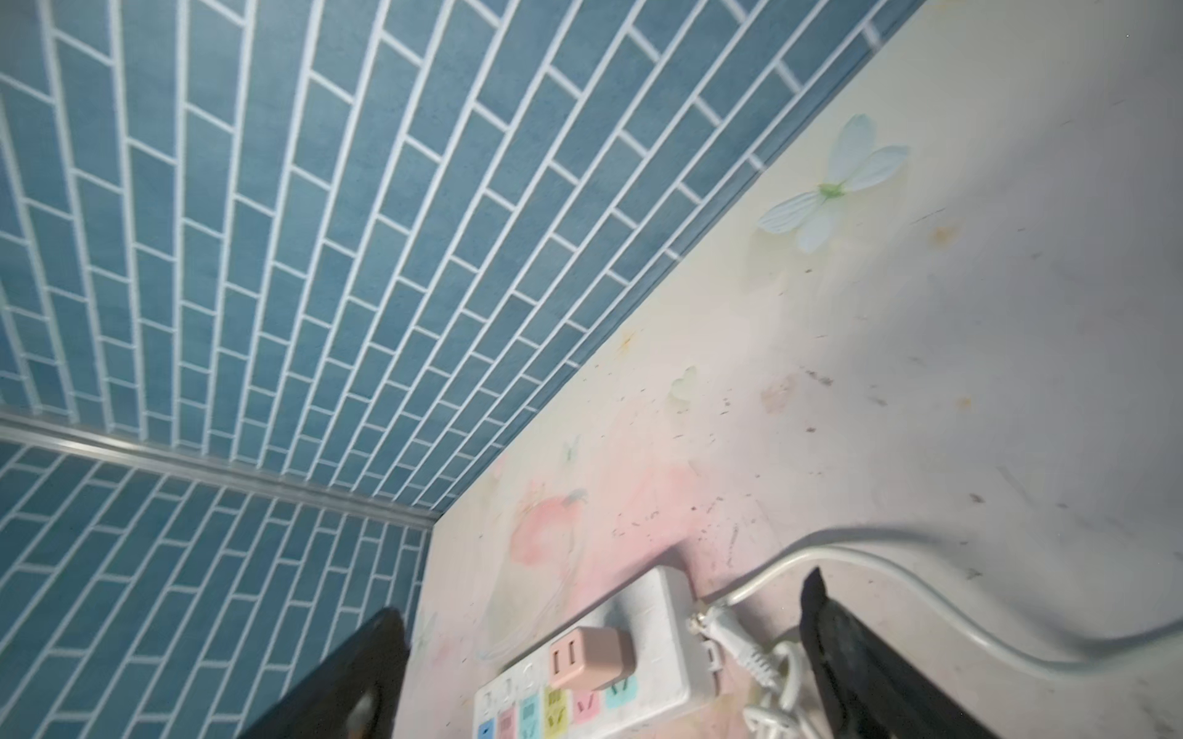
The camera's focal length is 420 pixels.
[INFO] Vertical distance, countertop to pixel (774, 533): 0.0 cm
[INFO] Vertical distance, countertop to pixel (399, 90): 31.6 cm
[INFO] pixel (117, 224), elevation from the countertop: 51.8 cm
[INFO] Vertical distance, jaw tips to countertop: 19.4 cm
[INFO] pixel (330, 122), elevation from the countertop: 36.0 cm
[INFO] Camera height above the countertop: 25.9 cm
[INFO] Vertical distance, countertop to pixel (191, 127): 46.1 cm
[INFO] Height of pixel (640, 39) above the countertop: 16.2 cm
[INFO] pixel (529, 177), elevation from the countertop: 18.4 cm
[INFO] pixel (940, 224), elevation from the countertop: 0.0 cm
